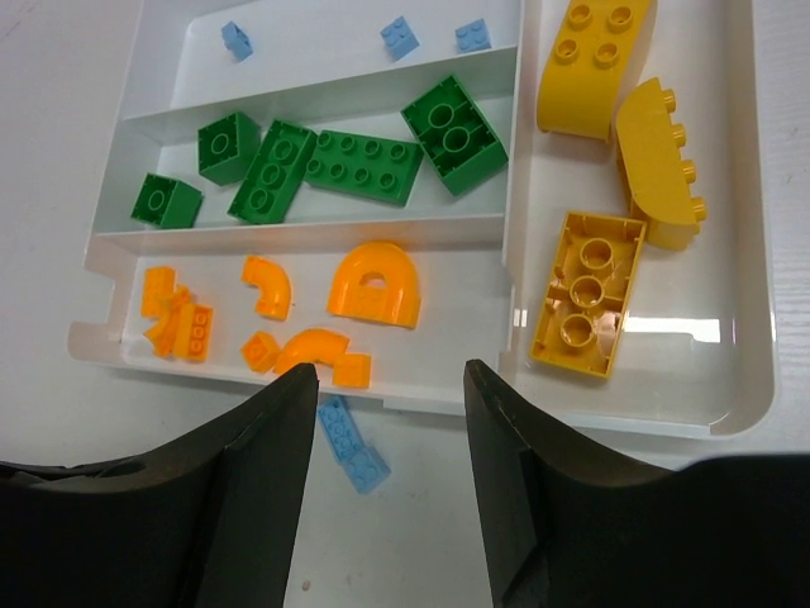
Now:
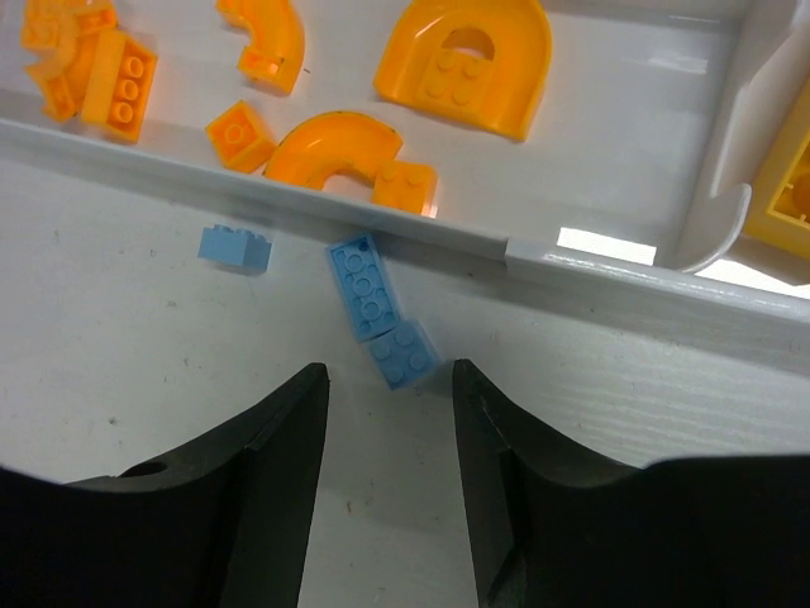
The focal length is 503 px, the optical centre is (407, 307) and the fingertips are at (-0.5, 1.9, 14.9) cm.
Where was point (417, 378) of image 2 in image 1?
[375, 484]
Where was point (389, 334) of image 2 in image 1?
[357, 458]
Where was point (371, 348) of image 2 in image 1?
[346, 469]
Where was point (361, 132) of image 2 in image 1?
[324, 338]
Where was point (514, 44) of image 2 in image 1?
[395, 277]
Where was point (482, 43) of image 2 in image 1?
[381, 278]
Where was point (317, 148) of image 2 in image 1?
[301, 352]
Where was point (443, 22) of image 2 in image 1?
[359, 269]
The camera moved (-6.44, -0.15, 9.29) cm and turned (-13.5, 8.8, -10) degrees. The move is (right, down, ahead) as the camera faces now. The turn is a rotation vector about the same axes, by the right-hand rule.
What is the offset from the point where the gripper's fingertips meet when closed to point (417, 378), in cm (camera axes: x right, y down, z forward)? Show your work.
In image 1: (375, 484)
Lens distortion: small
Without the rotation = (375, 484) rotated by (13.5, -8.8, 10) degrees = (280, 347)
Disparity in x = 280 - 417 = -137 px
Pixels from centre = 280 - 407 = -127 px
Depth = (focal length × move right - pixels from centre × move ahead) / disparity = (503 × (-6.44) - (-127) × 9.29) / (-137) = (-3239.32 - (-1179.83)) / (-137) = -2059.49 / (-137) = 15.0 cm
Right of the camera = (x - centre x) × depth / focal length = (417 - 407) × 15.0 / 503 = 0.3 cm
Down from the camera = (y - centre y) × depth / focal length = (378 - 307) × 15.0 / 503 = 2.1 cm
From the fingertips = (right, down, depth) - fingertips = (0.3, 2.1, 15.0) - (-0.5, 1.9, 14.9) = (0.8, 0.2, 0.1) cm
Is that point where the fingertips would close? yes
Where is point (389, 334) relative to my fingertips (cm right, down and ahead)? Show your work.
In image 1: (357, 458)
Lens distortion: small
Without the rotation = (357, 458) rotated by (13.5, -8.8, 10) degrees = (265, 321)
Disparity in x = 265 - 389 = -124 px
Pixels from centre = 265 - 407 = -142 px
Depth = (focal length × move right - pixels from centre × move ahead) / disparity = (503 × (-6.44) - (-142) × 9.29) / (-124) = (-3239.32 - (-1319.18)) / (-124) = -1920.14 / (-124) = 15.5 cm
Right of the camera = (x - centre x) × depth / focal length = (389 - 407) × 15.5 / 503 = -0.6 cm
Down from the camera = (y - centre y) × depth / focal length = (334 - 307) × 15.5 / 503 = 0.8 cm
From the fingertips = (right, down, depth) - fingertips = (-0.6, 0.8, 15.5) - (-0.5, 1.9, 14.9) = (-0.1, -1.1, 0.6) cm
Is that point where the fingertips would close? maybe
